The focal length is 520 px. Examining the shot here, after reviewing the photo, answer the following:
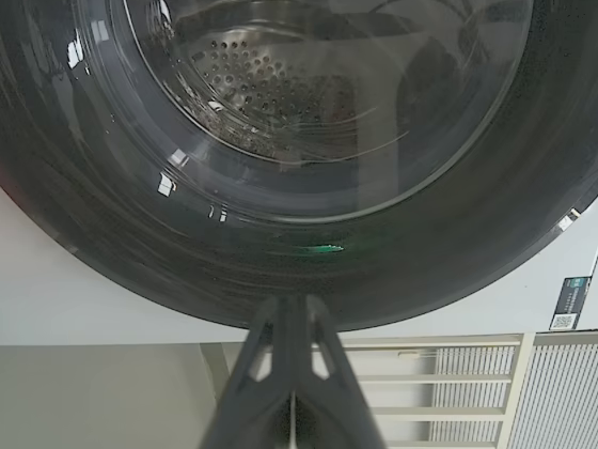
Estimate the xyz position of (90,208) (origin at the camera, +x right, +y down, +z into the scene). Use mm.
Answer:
(-166, -11, 414)

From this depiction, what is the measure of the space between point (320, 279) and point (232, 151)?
133 mm

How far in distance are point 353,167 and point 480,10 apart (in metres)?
0.143

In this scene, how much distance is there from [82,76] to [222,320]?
22.7 cm

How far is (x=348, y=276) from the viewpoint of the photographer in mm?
440

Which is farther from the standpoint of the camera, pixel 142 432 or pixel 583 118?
pixel 142 432

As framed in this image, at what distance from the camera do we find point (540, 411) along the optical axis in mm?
1883

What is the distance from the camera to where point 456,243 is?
417 millimetres

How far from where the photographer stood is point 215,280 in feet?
1.454

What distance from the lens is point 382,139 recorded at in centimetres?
41.5

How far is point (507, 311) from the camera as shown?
0.501 m

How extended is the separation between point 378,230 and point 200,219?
0.148 metres

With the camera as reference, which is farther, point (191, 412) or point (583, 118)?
point (191, 412)

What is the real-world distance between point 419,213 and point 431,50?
0.122m

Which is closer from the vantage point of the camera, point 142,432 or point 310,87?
point 310,87

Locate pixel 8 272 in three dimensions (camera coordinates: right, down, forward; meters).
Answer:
(-0.284, 0.047, 0.498)

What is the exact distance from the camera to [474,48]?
371 millimetres

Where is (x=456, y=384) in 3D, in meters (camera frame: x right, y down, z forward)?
(0.577, 0.586, 1.849)

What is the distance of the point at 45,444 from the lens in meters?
0.811

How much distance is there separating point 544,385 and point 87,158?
1857 millimetres

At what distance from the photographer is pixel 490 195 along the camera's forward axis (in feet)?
1.309
